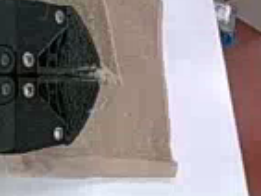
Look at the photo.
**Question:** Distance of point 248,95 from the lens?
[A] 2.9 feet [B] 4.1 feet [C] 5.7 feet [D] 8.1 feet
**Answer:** [D] 8.1 feet

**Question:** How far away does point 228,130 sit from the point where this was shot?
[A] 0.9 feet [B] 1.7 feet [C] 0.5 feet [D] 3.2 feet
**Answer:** [B] 1.7 feet

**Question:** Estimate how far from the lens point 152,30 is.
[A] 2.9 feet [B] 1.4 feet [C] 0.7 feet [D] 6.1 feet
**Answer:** [B] 1.4 feet

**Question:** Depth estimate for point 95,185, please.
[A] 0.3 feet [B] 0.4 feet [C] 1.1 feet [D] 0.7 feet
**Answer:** [C] 1.1 feet

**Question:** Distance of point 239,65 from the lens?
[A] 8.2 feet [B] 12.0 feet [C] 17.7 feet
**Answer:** [A] 8.2 feet

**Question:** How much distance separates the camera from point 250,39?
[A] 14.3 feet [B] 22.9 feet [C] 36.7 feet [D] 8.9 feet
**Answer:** [D] 8.9 feet

